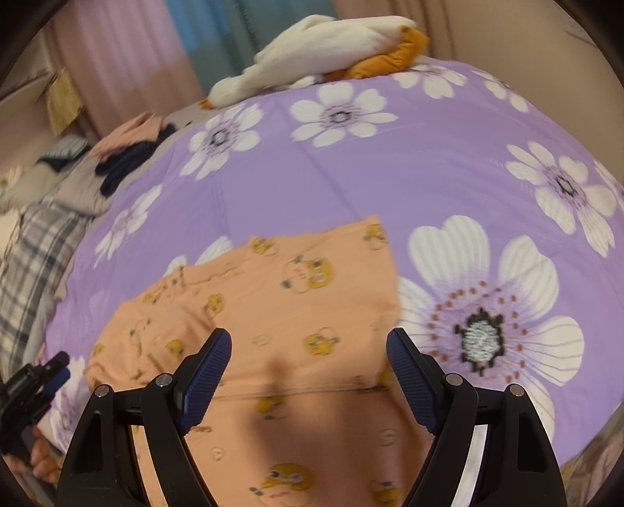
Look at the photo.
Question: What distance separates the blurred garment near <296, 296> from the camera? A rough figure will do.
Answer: 0.21 metres

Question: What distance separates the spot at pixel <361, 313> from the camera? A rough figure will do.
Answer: 0.18 metres

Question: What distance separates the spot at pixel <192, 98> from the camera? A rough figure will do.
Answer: 1.00 metres

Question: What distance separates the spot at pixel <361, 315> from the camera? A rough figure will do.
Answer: 0.18 metres

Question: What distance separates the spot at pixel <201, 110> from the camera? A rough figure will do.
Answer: 0.80 metres

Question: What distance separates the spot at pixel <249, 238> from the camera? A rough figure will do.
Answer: 0.27 metres

